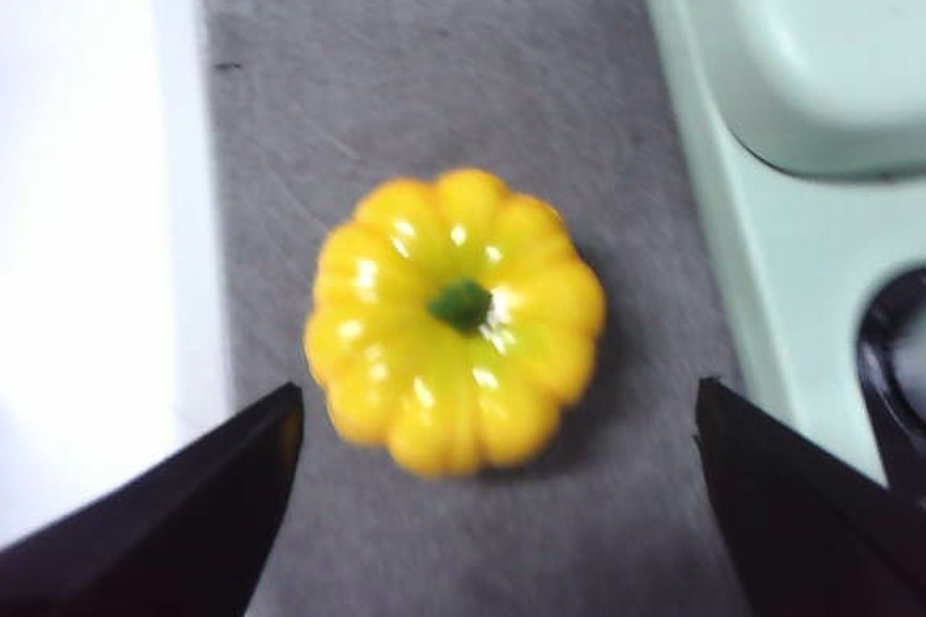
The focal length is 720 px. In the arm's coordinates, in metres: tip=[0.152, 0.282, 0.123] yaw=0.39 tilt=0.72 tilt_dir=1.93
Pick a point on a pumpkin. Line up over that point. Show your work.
Pumpkin: at (457, 315)
Going straight down, the gripper lands at: (496, 427)
Gap right in the picture: about -0.010 m
Gap up in the picture: about 0.026 m
Picture right, in the arm's axes = (cos(yaw), sin(yaw)) = (cos(0.39), sin(0.39)) = (0.925, 0.380)
Picture up, in the arm's axes = (-sin(yaw), cos(yaw)) = (-0.380, 0.925)
Move = gap right * picture right + gap up * picture up = -0.010 * (0.925, 0.380) + 0.026 * (-0.380, 0.925) = (-0.019, 0.020) m
Target = tip + move = (0.152, 0.282) + (-0.019, 0.020) = (0.133, 0.302) m
Length of the move = sqrt((-0.019)^2 + 0.020^2) = 0.028 m
Lined up before the move (within 0.02 m)? 0.028 >= 0.02, so no
